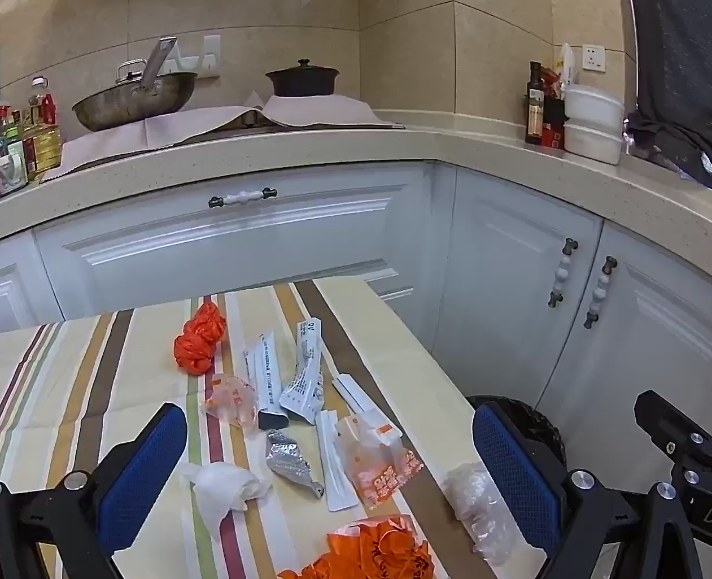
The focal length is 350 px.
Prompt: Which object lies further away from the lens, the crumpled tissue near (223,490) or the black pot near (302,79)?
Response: the black pot

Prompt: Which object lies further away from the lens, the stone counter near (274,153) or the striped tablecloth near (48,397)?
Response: the stone counter

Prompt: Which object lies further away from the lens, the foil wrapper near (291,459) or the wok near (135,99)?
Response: the wok

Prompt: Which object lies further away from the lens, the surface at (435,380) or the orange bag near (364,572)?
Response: the surface at (435,380)

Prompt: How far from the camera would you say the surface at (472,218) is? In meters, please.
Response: 0.68 meters

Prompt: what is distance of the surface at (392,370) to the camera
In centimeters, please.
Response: 36 centimeters

